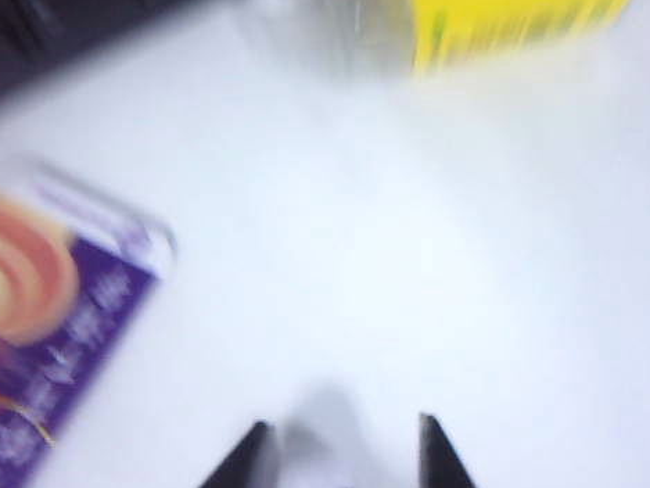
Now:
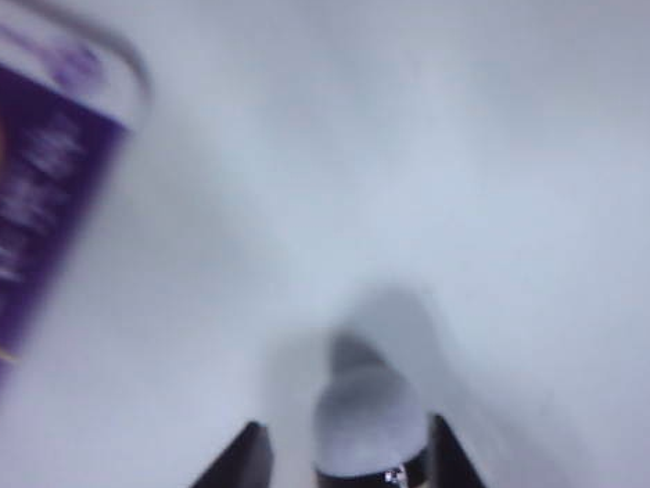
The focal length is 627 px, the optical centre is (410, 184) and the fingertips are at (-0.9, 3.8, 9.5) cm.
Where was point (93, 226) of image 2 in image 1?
[126, 346]
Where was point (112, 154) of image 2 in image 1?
[148, 295]
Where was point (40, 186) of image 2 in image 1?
[97, 317]
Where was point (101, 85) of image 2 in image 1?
[148, 252]
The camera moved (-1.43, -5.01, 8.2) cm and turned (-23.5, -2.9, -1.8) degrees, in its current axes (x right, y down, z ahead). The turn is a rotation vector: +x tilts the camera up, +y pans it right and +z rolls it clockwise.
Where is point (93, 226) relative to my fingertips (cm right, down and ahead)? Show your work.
Same point in image 1: (126, 346)
Lens distortion: small
Without the rotation = (126, 346) rotated by (23.5, 2.9, 1.8) degrees = (167, 76)
Shift in y = 76 - 226 = -150 px
Pixels from centre = 76 - 184 = -108 px
Depth = (focal length * move down - pixels from centre * move ahead) / shift = (627 * (-5.01) - (-108) * 8.2) / (-150) = (-3141.27 - (-885.6)) / (-150) = -2255.67 / (-150) = 15.0 cm
Right of the camera = (x - centre x) * depth / focal length = (93 - 410) * 15.0 / 627 = -7.6 cm
Down from the camera = (y - centre y) * depth / focal length = (226 - 184) * 15.0 / 627 = 1.0 cm
Offset = (right, down, depth) - fingertips = (-7.6, 1.0, 15.0) - (-0.9, 3.8, 9.5) = (-6.7, -2.8, 5.5) cm
Would the fingertips close on that exact spot? no
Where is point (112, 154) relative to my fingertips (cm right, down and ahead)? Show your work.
Same point in image 1: (148, 295)
Lens distortion: small
Without the rotation = (148, 295) rotated by (23.5, 2.9, 1.8) degrees = (182, 26)
Shift in y = 26 - 154 = -128 px
Pixels from centre = 26 - 184 = -158 px
Depth = (focal length * move down - pixels from centre * move ahead) / shift = (627 * (-5.01) - (-158) * 8.2) / (-128) = (-3141.27 - (-1295.6)) / (-128) = -1845.67 / (-128) = 14.4 cm
Right of the camera = (x - centre x) * depth / focal length = (112 - 410) * 14.4 / 627 = -6.8 cm
Down from the camera = (y - centre y) * depth / focal length = (154 - 184) * 14.4 / 627 = -0.7 cm
Offset = (right, down, depth) - fingertips = (-6.8, -0.7, 14.4) - (-0.9, 3.8, 9.5) = (-5.9, -4.5, 4.9) cm
Would the fingertips close on that exact spot? no
